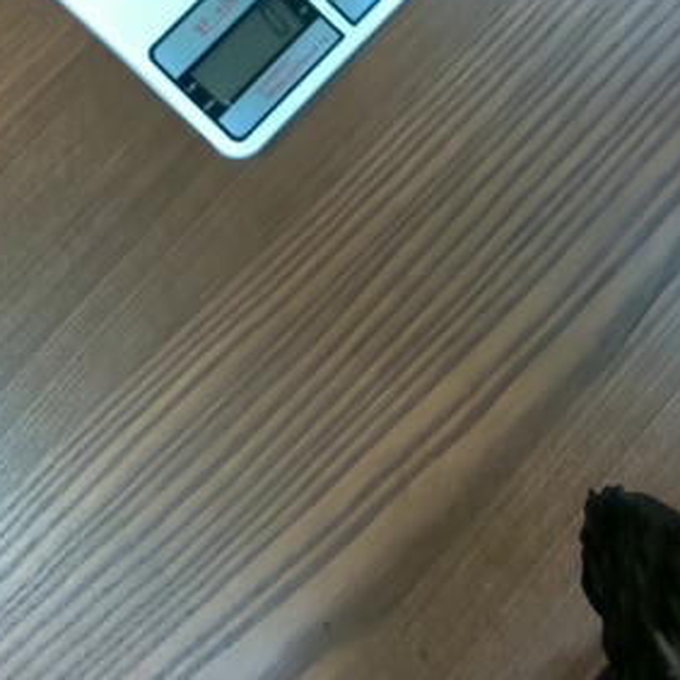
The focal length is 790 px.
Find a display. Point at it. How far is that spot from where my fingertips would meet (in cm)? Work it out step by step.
Where the fingertips would meet: pixel (233, 524), depth ~ 9.5 cm
Display: pixel (268, 27), depth ~ 33.3 cm
Forward = object depth - fingertip depth = 33.3 - 9.5 = 23.8 cm
Right of the fingertips ~ 1.3 cm
Down from the fingertips ~ -12.7 cm
Distance = sqrt(forward**2 + right**2 + down**2) = sqrt(23.8**2 + 1.3**2 + (-12.7)**2) = 27.0 cm
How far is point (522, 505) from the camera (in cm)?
33.6
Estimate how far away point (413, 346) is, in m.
0.341
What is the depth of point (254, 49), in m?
0.332
